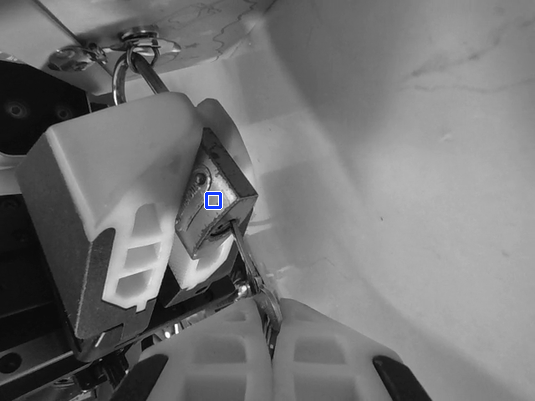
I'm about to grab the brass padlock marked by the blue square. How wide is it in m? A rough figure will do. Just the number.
0.02

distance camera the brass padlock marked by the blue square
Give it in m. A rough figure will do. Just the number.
0.09

